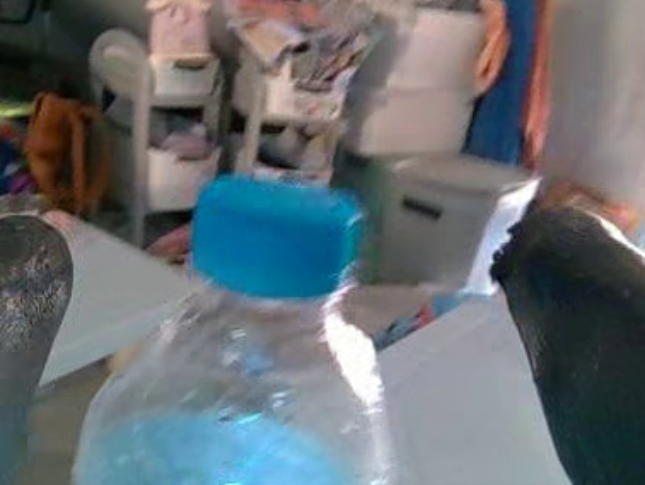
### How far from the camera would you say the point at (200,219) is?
10.9 centimetres

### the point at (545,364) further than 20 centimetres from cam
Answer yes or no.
no

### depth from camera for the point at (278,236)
10.6 centimetres

